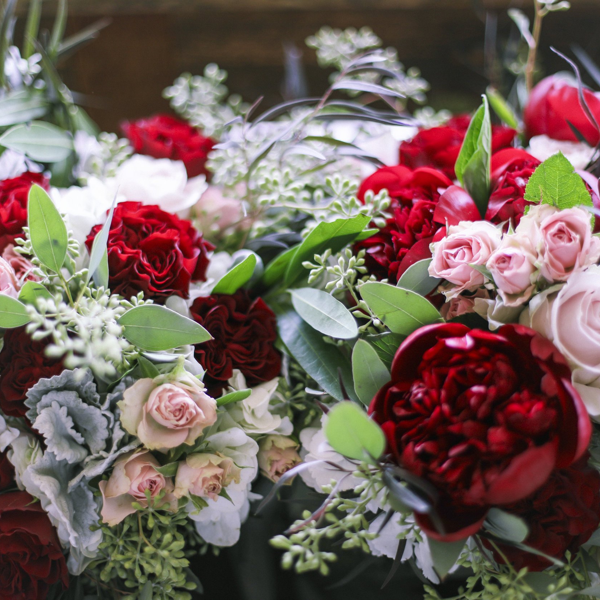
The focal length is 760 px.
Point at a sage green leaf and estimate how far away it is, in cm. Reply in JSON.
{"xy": [160, 328], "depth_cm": 34.7}
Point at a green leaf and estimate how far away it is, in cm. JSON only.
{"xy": [477, 157], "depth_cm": 39.0}
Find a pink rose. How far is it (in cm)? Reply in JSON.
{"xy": [167, 411], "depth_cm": 34.9}
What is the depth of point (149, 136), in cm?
53.3
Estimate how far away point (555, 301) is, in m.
0.32
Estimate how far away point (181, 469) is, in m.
0.37
